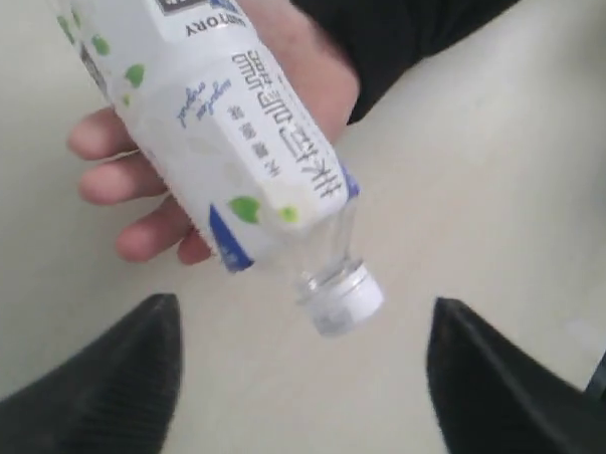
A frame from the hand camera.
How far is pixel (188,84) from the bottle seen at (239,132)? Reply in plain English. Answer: Around 17mm.
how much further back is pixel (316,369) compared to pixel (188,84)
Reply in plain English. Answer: My estimate is 187mm.
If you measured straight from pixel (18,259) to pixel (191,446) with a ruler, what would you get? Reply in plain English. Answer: I'd say 138mm.
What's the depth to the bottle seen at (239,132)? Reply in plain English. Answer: About 124mm from the camera.
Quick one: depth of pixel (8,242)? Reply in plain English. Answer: I'd estimate 266mm.
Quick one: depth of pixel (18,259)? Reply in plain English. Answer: Close to 266mm.
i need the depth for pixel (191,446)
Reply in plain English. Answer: Around 284mm.
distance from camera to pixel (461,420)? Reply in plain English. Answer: 104mm, roughly.
